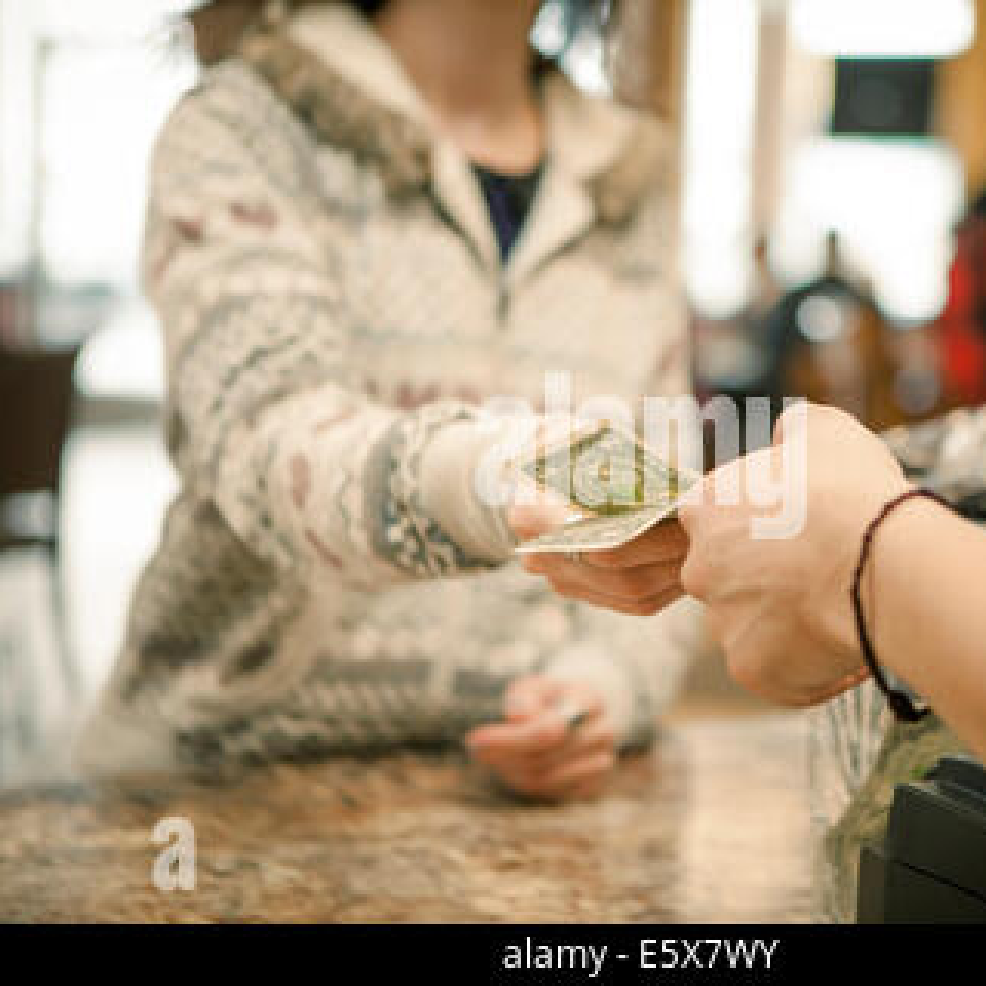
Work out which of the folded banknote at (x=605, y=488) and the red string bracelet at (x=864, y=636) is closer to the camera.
The closer one is the red string bracelet.
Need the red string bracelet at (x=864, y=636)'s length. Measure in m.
Roughly 0.060 m at its longest.
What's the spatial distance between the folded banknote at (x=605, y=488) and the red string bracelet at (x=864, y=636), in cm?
I get 13.9 cm.
